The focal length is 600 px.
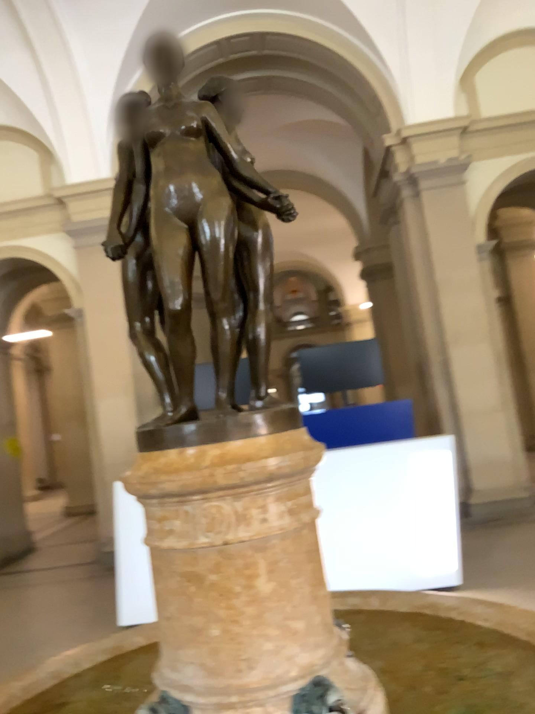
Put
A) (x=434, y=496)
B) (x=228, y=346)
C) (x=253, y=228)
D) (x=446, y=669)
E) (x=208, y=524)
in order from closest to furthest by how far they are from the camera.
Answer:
(x=208, y=524), (x=228, y=346), (x=253, y=228), (x=446, y=669), (x=434, y=496)

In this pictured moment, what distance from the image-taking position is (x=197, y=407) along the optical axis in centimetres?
148

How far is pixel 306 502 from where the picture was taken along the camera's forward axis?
4.76ft

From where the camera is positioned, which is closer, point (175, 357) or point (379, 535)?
point (175, 357)

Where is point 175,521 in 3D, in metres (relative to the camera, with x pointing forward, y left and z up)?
(1.39, 0.21, -0.38)

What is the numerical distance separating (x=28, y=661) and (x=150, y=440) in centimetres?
112

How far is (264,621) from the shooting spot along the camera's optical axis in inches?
53.3

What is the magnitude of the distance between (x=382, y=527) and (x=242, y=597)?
357 centimetres

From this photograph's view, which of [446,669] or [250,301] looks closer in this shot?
[250,301]

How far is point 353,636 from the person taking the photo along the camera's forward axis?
212 centimetres

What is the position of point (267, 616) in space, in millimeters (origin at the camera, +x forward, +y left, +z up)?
(1359, 2, -591)

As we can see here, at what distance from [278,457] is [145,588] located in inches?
46.0

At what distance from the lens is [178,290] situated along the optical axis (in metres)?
1.41

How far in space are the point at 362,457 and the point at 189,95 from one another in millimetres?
3591

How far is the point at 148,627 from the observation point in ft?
7.52

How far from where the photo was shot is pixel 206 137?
1519 millimetres

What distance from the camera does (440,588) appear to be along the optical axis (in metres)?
2.29

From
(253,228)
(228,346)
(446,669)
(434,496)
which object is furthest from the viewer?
(434,496)

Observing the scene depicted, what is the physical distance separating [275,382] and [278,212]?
457 mm

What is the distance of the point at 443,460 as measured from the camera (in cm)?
468

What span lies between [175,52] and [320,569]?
1342 mm

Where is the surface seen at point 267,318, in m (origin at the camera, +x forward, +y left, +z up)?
(1.66, 0.00, 0.10)

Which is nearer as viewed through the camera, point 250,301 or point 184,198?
point 184,198
